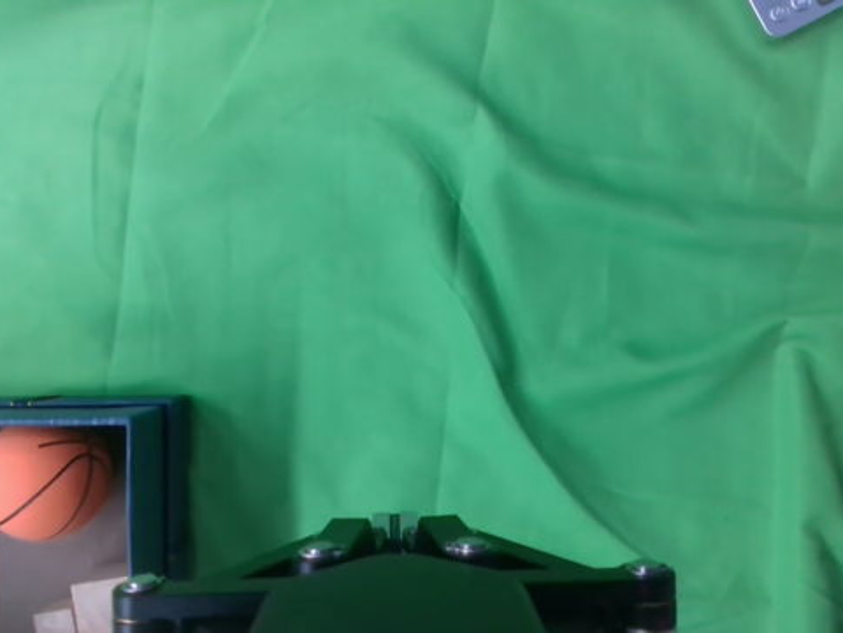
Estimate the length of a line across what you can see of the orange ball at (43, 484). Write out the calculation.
Physical span ≈ 5.0 cm
Opposite edges: (43, 428), (43, 540)
Span in the image = 540 − 428 = 112 px
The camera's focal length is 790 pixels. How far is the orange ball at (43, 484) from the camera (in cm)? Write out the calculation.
Distance from the camera = focal length × physical span / span in the image = 790 × 5.0 / 112 = 35.3 cm
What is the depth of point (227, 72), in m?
0.426
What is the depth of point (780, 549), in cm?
42.3
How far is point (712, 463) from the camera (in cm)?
42.5
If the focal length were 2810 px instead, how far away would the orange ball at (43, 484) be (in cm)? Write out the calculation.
Distance from the camera = focal length × physical span / span in the image = 2810 × 5.0 / 112 = 125.4 cm
